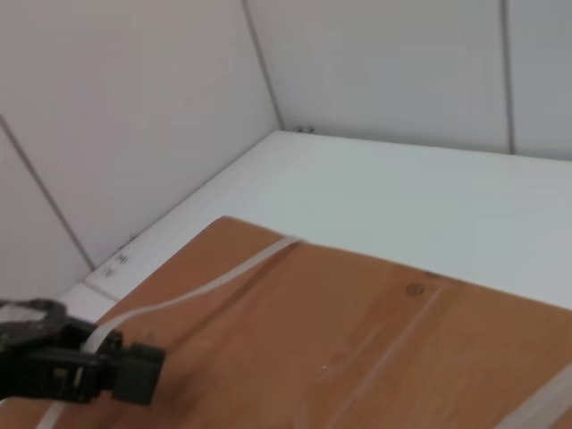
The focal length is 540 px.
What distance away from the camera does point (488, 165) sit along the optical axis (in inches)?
25.66

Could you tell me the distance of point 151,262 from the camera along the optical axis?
2.312 ft

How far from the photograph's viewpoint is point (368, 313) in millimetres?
500

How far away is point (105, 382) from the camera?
1.283 ft

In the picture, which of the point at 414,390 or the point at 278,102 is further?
the point at 278,102

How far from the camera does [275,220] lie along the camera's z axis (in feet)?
2.284

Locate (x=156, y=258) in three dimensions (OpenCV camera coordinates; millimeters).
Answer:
(-177, 56, 708)

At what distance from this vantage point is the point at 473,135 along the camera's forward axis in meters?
0.685

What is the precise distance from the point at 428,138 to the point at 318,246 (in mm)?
248

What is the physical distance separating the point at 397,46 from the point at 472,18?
0.363 ft

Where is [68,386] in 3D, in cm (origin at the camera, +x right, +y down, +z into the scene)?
(-15.4, 11.8, 37.7)

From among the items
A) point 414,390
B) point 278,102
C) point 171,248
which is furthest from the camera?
point 278,102

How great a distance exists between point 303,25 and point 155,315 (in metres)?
0.451

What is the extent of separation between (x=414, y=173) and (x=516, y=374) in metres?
0.331

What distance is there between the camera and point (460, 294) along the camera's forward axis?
1.594 ft

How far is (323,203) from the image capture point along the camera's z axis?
27.42 inches

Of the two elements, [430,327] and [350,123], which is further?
[350,123]

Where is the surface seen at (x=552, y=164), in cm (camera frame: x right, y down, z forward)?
(29.2, -5.7, 61.2)

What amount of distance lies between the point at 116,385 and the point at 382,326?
22.6cm

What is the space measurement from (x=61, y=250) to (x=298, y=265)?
0.323m

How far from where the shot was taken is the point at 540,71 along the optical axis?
57.7 cm

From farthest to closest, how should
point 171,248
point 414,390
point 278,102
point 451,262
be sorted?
point 278,102 → point 171,248 → point 451,262 → point 414,390

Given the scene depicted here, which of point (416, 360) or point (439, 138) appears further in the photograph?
point (439, 138)
